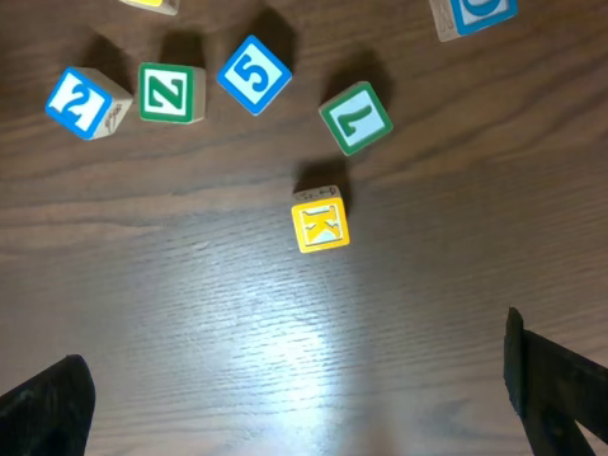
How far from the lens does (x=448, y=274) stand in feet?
0.946

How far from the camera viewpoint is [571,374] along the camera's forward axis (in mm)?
75

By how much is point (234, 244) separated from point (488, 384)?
219mm

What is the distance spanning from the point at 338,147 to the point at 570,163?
0.147 meters

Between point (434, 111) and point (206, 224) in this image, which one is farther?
point (206, 224)

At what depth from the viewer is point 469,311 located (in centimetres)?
29.8

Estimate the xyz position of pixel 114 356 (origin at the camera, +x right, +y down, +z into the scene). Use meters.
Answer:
(-0.145, 0.098, 0.308)

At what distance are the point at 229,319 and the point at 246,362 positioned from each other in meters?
0.039

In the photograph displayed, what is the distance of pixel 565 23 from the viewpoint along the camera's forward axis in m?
0.239

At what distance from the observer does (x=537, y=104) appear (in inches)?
9.96

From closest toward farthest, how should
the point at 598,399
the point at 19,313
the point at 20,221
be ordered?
the point at 598,399 → the point at 20,221 → the point at 19,313

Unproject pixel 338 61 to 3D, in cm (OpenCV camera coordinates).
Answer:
(2.0, -9.8, 24.3)

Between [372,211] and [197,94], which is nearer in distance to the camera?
[197,94]

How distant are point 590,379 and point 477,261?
225 mm

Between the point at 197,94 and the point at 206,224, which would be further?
the point at 206,224

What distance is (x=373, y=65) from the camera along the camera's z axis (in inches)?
9.62

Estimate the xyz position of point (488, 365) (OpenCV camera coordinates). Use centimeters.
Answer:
(13.7, 10.2, 31.2)

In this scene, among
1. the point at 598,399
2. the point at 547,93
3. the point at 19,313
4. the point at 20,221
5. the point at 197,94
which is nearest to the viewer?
the point at 598,399

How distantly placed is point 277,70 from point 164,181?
10.5 cm

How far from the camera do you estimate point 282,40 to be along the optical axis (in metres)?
0.239

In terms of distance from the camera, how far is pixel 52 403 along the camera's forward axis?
78mm

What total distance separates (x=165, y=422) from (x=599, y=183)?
1.177 feet

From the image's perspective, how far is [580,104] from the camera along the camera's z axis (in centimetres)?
25.3
